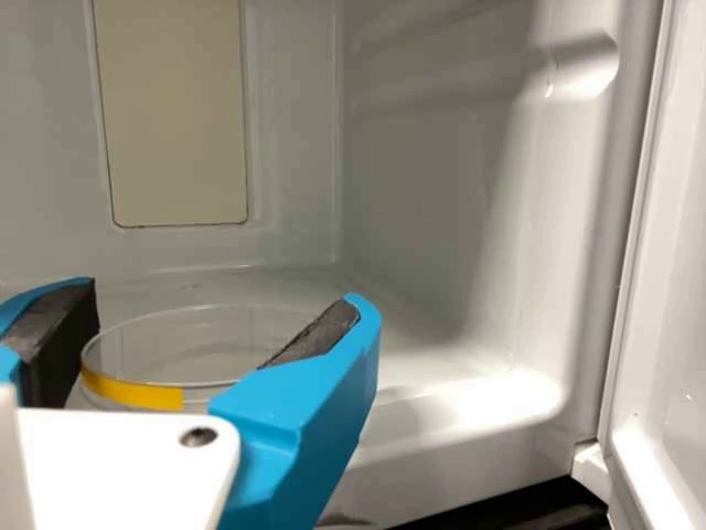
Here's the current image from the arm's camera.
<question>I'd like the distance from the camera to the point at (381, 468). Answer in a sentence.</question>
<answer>The camera is 17.4 centimetres from the point at (381, 468).</answer>
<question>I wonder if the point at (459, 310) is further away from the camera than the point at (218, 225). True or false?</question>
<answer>False</answer>
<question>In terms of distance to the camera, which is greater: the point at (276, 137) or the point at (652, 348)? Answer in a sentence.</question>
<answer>It would be the point at (276, 137).</answer>
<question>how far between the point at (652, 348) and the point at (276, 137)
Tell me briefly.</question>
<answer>Roughly 30.2 centimetres.</answer>
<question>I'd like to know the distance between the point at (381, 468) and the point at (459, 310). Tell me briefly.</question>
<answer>roughly 11.6 centimetres</answer>
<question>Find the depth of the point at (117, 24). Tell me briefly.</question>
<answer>34.0 centimetres from the camera.</answer>
